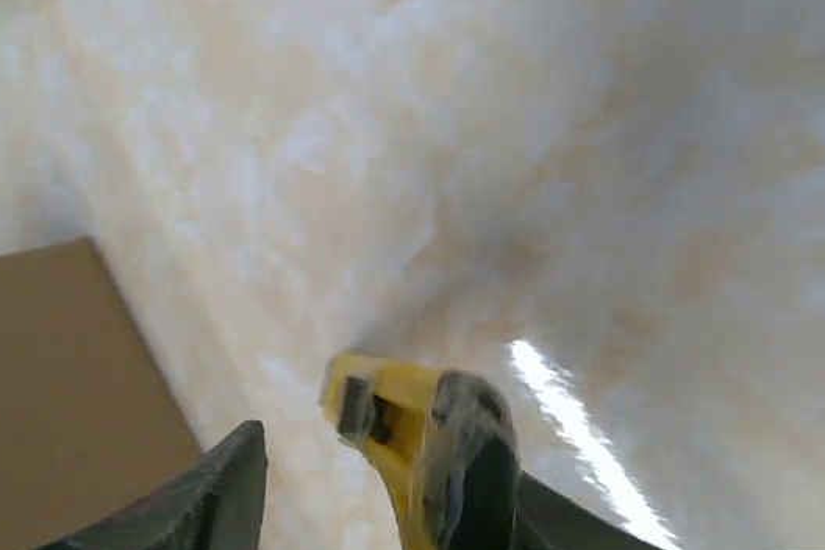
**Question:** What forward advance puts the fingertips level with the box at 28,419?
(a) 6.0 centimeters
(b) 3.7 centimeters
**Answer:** (a) 6.0 centimeters

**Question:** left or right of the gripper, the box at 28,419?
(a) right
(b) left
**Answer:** (b) left

